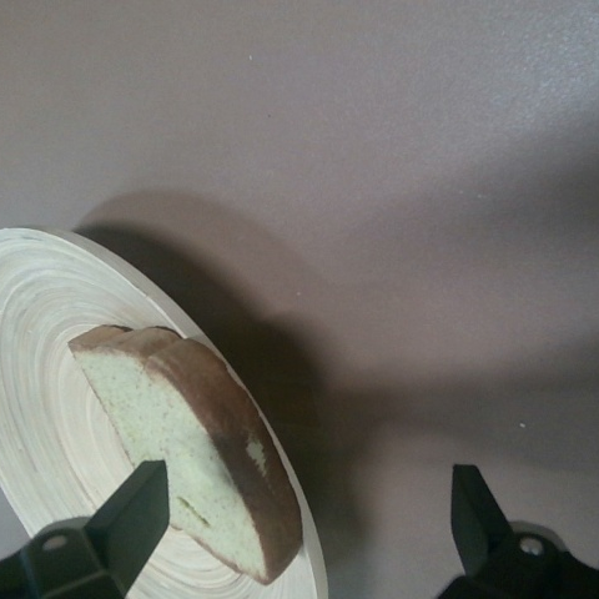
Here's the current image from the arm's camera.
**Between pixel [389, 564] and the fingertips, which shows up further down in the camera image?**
pixel [389, 564]

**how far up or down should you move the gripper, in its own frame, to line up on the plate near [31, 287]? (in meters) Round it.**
up 0.06 m

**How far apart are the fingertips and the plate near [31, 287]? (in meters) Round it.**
0.20 m

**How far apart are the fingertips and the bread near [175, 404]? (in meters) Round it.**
0.06 m

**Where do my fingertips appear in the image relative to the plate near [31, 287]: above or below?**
below

